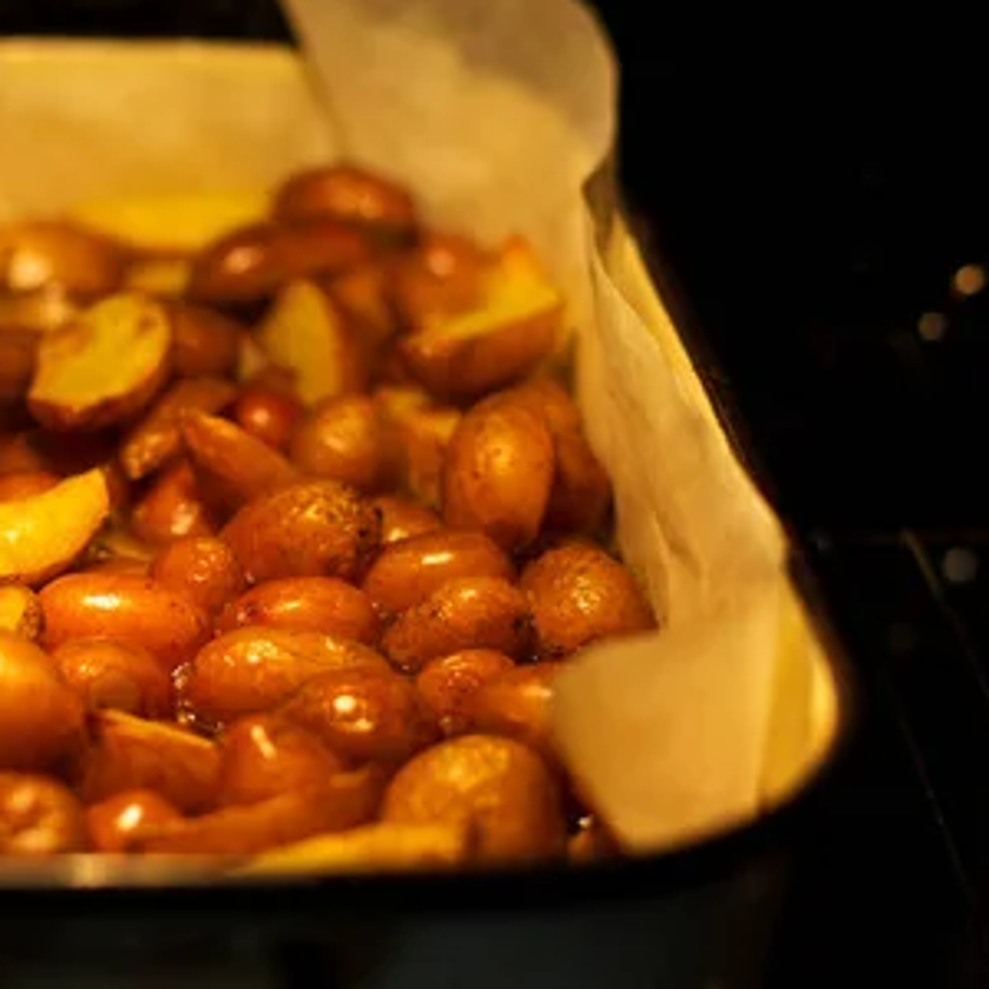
Which of these is closer to the viewer: the point at (318, 515) or the point at (364, 169)? The point at (318, 515).
Does the browned potato piece near (271, 819) or the point at (542, 84) sit farther from the camera? The point at (542, 84).
Quick sanity check: the potato wedge near (367, 852) more than 200 centimeters out from the camera? No.
distance camera the point at (304, 937)
In centimetres, please. Round it. Approx. 64 centimeters.
Find the distance between the browned potato piece near (271, 819) and the potato wedge near (367, 852). In centimetres, please. Round it. Approx. 2 centimeters.
Can you estimate how far the point at (318, 515) is from the point at (304, 937)? In centimetres, please. Round it. Approx. 18 centimeters.
